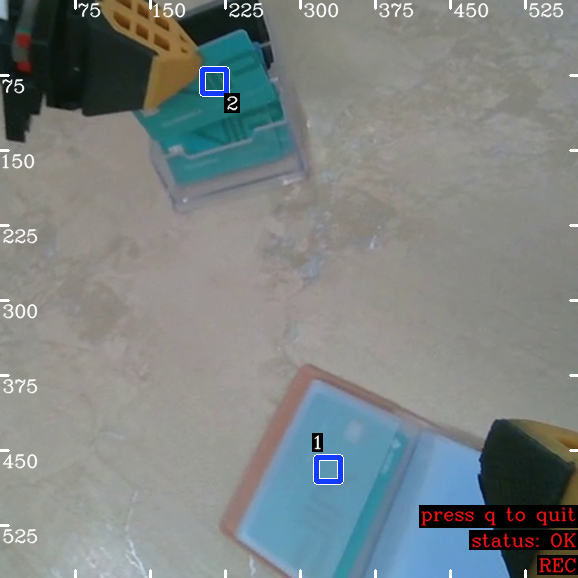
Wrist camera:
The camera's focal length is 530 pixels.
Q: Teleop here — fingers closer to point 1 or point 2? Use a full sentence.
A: Comparing point 1 with point 2, the fingertips are nearer to point 1.
